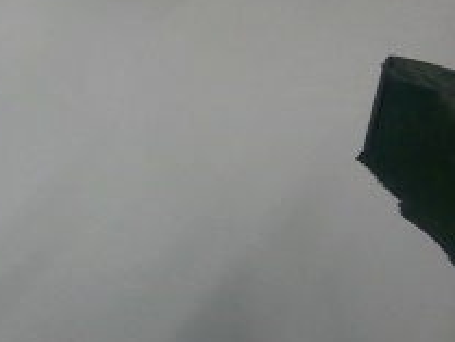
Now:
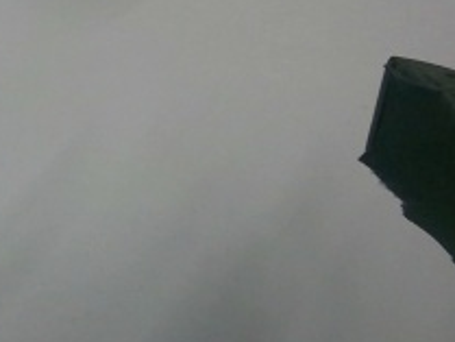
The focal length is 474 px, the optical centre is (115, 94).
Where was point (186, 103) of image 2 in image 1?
[227, 105]
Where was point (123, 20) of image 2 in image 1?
[162, 23]
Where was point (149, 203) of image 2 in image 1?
[190, 201]
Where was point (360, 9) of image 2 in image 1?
[404, 21]
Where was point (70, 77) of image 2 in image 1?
[110, 75]
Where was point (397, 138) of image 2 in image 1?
on the gripper
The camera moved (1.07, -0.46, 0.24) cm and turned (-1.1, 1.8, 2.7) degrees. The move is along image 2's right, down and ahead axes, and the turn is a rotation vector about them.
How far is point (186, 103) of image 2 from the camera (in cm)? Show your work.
In image 1: (227, 105)
Lens distortion: small
Without the rotation = (227, 105) rotated by (1.1, -1.8, -2.7) degrees = (212, 91)
Disparity in x = 212 - 186 = 26 px
Pixels from centre = 212 - 115 = 97 px
Depth = (focal length × move right - pixels from centre × move ahead) / disparity = (474 × 1.07 - 97 × 0.24) / 26 = (507.18 - 23.28) / 26 = 483.9 / 26 = 18.6 cm
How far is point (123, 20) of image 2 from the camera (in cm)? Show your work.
In image 1: (162, 23)
Lens distortion: small
Without the rotation = (162, 23) rotated by (1.1, -1.8, -2.7) degrees = (144, 12)
Disparity in x = 144 - 123 = 21 px
Pixels from centre = 144 - 115 = 29 px
Depth = (focal length × move right - pixels from centre × move ahead) / disparity = (474 × 1.07 - 29 × 0.24) / 21 = (507.18 - 6.96) / 21 = 500.22 / 21 = 23.8 cm
